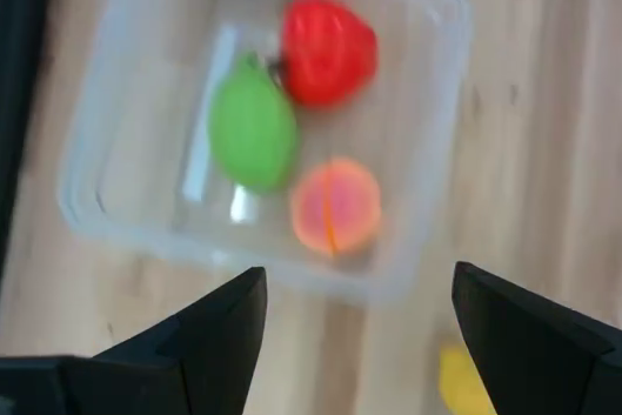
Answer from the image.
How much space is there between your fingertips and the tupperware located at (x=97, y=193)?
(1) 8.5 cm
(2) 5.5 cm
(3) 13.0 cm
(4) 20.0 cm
(4)

